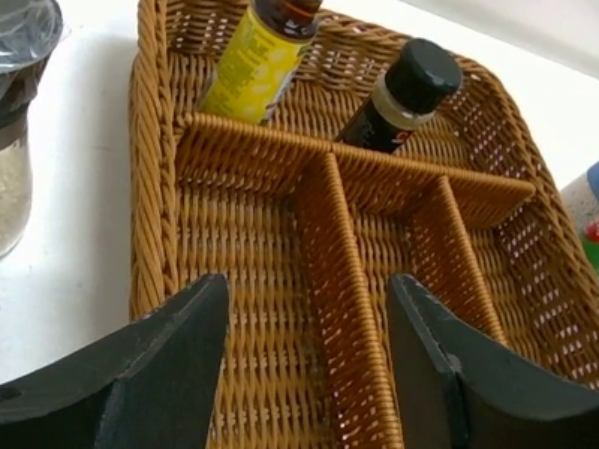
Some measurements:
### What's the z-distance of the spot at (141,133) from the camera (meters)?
0.281 m

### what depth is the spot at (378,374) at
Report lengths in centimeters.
26.7 cm

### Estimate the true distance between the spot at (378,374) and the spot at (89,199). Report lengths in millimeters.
179 mm

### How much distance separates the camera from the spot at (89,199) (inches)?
12.6 in

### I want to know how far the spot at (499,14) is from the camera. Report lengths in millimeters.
670 mm

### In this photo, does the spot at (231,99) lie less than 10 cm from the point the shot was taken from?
no

